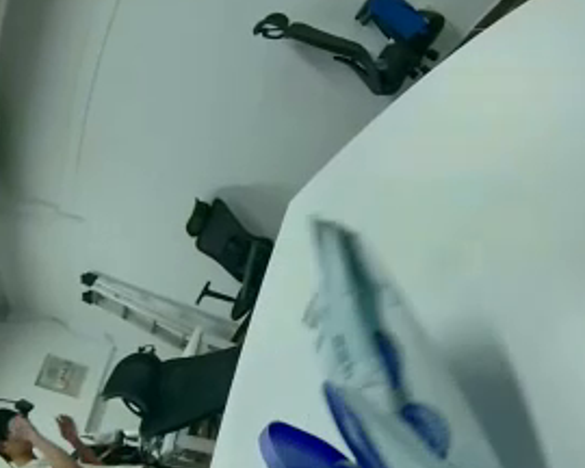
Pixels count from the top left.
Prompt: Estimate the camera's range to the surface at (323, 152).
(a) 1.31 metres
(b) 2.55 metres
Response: b

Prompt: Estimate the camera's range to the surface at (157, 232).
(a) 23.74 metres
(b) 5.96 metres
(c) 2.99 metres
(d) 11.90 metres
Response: c

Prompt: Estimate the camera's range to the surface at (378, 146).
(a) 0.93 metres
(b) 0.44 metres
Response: b

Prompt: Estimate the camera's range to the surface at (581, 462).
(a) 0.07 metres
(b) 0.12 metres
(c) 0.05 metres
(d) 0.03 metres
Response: a

